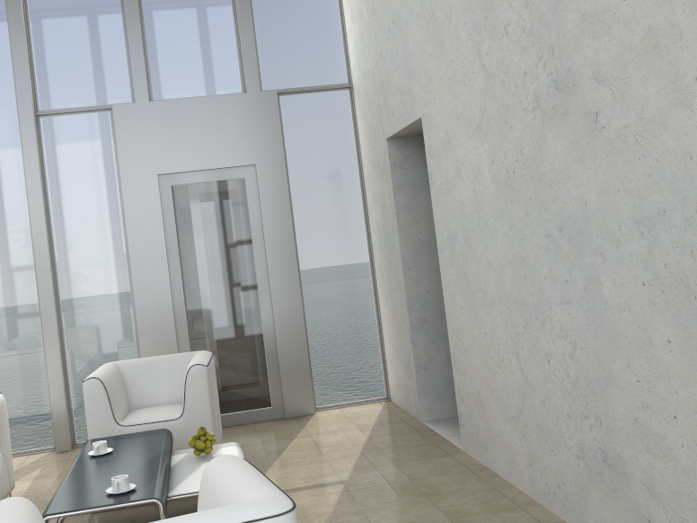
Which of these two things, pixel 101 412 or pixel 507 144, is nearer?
pixel 507 144

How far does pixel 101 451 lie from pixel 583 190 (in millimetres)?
2830

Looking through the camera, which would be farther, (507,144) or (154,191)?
(154,191)

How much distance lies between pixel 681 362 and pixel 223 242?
440 centimetres

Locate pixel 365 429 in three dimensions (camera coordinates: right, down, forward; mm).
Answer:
(118, 1223, 5900)

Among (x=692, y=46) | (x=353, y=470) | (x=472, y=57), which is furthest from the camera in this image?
(x=353, y=470)

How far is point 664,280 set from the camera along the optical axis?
270cm

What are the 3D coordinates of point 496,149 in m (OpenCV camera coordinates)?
(0.72, -0.55, 3.92)

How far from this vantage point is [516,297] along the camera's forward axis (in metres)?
3.93

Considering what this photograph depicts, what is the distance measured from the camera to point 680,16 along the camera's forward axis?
2.43 metres

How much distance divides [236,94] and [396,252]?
74.4 inches

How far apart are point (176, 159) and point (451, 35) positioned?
289 cm

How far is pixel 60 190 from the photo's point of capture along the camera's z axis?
20.8 ft

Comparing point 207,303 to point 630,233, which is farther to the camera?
point 207,303

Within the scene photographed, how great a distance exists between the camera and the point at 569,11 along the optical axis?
10.0 ft

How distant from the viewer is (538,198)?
11.6ft

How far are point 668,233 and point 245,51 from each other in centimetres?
461

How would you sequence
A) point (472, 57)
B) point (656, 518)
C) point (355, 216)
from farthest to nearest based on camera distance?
point (355, 216), point (472, 57), point (656, 518)

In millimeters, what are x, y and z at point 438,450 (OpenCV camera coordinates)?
(565, 1188, 5110)

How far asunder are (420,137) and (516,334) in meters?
2.37

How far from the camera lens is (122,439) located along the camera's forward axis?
460 centimetres

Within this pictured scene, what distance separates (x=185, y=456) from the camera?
4503 mm

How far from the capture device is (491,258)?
4.17 metres
